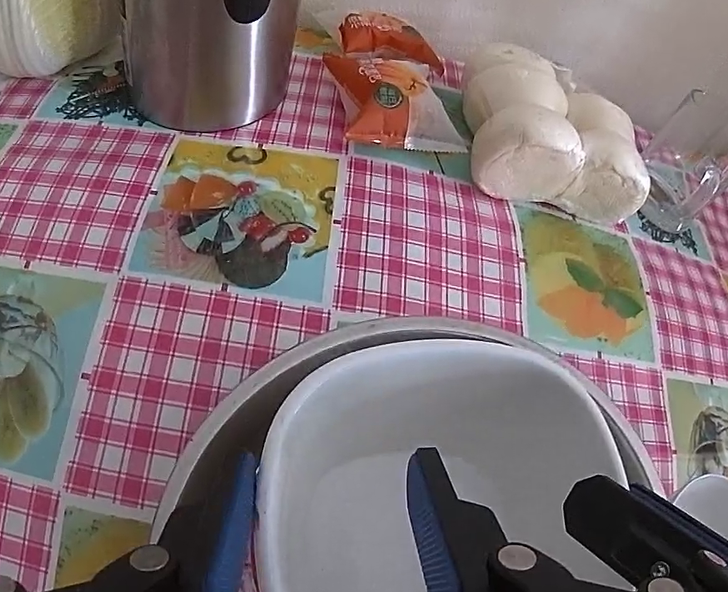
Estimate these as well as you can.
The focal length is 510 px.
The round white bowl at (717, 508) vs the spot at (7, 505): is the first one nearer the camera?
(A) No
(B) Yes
A
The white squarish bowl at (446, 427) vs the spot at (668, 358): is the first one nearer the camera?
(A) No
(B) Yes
B
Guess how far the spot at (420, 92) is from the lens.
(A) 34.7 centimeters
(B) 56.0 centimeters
A
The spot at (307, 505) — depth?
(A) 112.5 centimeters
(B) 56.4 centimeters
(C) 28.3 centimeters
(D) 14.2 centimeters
D
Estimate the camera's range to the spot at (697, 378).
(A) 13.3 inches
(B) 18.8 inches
A
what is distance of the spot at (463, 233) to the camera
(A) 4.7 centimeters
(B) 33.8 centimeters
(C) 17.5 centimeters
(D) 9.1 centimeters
B
